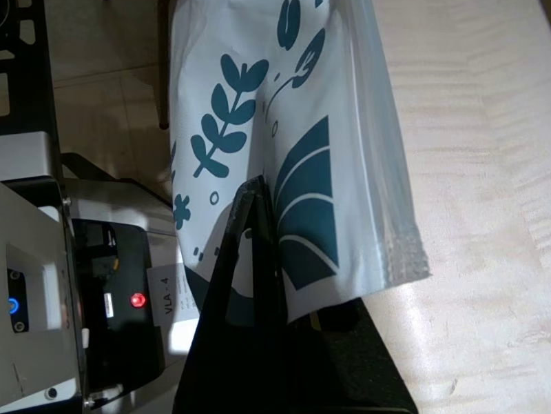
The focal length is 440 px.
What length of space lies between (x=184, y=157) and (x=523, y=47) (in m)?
0.339

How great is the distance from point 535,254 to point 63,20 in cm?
126.8

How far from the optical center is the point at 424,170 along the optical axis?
0.330m

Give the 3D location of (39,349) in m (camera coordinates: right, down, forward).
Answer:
(-0.177, 0.106, 0.317)

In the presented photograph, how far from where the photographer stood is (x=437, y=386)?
296 mm

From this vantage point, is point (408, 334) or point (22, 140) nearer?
point (408, 334)

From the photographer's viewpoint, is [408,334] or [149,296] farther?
[149,296]

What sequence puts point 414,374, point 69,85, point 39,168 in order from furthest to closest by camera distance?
point 69,85, point 39,168, point 414,374

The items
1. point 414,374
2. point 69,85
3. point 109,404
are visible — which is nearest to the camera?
point 414,374

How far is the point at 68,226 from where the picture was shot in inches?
18.97

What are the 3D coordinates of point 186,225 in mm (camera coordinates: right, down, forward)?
(-27, 6, 134)

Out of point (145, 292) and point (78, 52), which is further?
point (78, 52)

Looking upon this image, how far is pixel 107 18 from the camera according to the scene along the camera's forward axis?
46.83 inches

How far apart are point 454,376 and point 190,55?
0.265m

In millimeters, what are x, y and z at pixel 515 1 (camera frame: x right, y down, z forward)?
(193, -166, 378)

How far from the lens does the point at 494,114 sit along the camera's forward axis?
350 mm

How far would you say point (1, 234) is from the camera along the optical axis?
268mm

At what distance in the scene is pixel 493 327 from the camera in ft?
1.020

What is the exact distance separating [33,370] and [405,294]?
260mm

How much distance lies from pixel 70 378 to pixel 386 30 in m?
0.412

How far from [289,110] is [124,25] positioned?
4.133 ft

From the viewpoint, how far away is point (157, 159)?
1110 millimetres

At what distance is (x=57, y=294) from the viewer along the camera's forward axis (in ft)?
1.322
